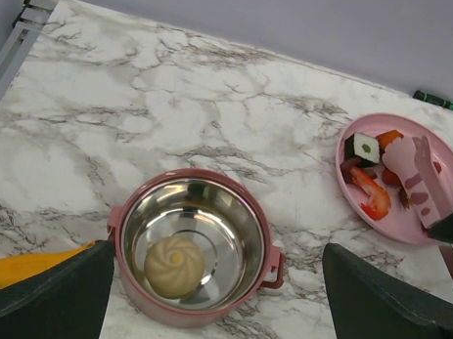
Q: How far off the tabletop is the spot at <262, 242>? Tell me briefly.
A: The spot at <262, 242> is 2.3in above the tabletop.
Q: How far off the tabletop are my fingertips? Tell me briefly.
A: The fingertips are 10.0in off the tabletop.
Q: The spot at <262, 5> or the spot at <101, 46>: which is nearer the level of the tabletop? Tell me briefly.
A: The one that's lower is the spot at <101, 46>.
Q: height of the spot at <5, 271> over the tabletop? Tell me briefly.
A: Relative to the tabletop, the height of the spot at <5, 271> is 0.7in.
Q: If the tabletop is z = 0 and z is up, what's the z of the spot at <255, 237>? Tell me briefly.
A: Measured up from the tabletop, the spot at <255, 237> is at 1.9in.
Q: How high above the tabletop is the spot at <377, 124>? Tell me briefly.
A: Measured up from the tabletop, the spot at <377, 124> is at 0.6in.
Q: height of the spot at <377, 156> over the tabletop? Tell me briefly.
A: Relative to the tabletop, the height of the spot at <377, 156> is 1.2in.
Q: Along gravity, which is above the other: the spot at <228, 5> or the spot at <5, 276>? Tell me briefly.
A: The one that's higher is the spot at <228, 5>.
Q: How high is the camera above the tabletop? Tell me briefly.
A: The camera is 15.5in above the tabletop.
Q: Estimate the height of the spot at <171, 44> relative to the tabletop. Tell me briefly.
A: Measured up from the tabletop, the spot at <171, 44> is at 0.0in.
